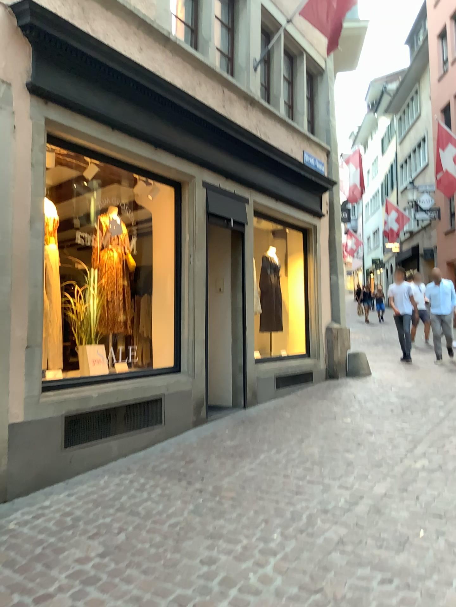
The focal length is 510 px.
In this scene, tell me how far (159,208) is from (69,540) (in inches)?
118

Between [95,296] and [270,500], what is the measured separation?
253 centimetres

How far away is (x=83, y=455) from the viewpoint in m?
3.93

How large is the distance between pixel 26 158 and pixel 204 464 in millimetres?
2659

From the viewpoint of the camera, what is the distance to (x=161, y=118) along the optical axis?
472cm

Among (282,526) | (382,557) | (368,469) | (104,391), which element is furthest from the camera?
(104,391)

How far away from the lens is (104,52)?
3.98 m

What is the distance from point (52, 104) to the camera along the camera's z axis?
3.85 metres

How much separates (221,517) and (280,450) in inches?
54.7

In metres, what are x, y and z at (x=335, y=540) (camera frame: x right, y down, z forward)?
(0.57, 1.29, 2.69)

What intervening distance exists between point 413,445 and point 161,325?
2469 mm

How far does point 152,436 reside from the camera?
458 cm

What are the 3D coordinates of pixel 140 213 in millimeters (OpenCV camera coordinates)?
(-822, -791, 4793)

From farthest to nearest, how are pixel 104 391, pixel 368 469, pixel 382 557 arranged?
pixel 104 391, pixel 368 469, pixel 382 557

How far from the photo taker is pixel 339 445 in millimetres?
4422

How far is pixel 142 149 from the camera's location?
14.8 feet

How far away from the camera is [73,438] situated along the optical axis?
389cm

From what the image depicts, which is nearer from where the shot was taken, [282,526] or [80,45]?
[282,526]

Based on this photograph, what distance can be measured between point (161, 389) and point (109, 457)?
82 cm

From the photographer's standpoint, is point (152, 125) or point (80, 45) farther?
point (152, 125)

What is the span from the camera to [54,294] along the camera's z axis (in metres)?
4.48

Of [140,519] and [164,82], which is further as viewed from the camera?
[164,82]

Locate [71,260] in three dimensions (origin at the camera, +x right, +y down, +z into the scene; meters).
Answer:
(-1.45, -0.34, 4.72)
